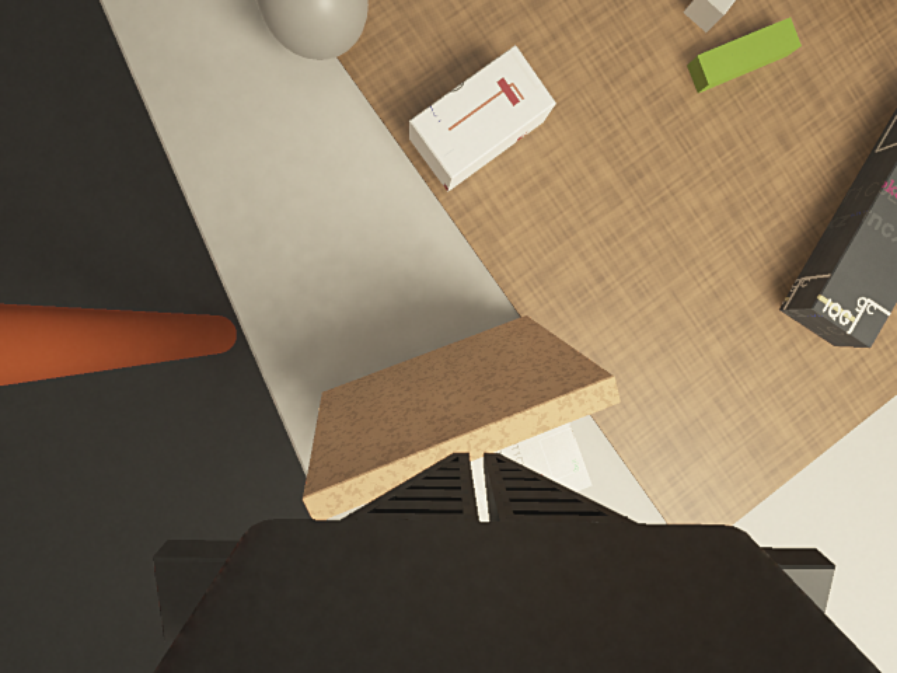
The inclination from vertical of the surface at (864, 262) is 90 degrees.
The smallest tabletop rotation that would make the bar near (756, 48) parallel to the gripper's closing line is 25 degrees.
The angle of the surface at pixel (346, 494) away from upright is 75 degrees.
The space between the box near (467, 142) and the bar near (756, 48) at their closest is 99 mm.
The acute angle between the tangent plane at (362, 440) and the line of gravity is 15 degrees.
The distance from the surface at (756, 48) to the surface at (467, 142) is 190 mm.
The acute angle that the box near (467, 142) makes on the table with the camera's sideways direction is 37 degrees.
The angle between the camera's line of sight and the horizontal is 85 degrees.
